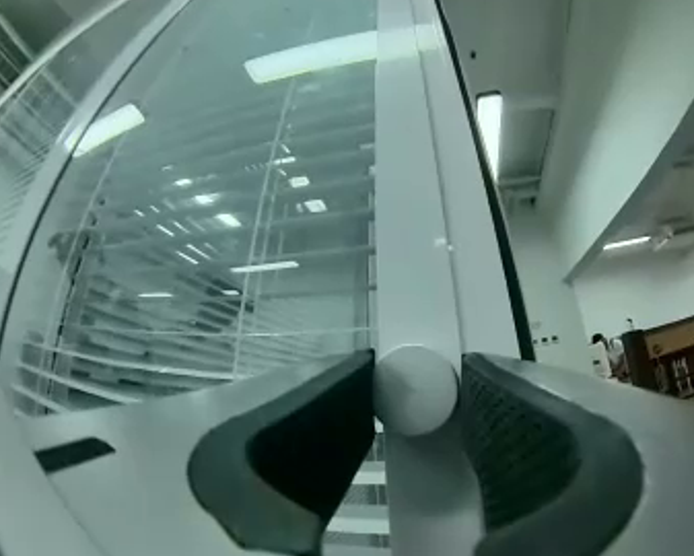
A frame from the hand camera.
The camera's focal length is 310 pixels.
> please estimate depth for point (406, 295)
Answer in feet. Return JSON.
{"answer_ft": 0.4}
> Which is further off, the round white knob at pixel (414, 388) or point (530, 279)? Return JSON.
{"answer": "point (530, 279)"}
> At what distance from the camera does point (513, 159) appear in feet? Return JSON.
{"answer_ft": 9.8}
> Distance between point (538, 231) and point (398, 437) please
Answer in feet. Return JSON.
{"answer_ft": 13.7}
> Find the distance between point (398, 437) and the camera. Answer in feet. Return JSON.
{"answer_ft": 0.4}
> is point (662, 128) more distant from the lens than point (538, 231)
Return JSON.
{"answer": false}
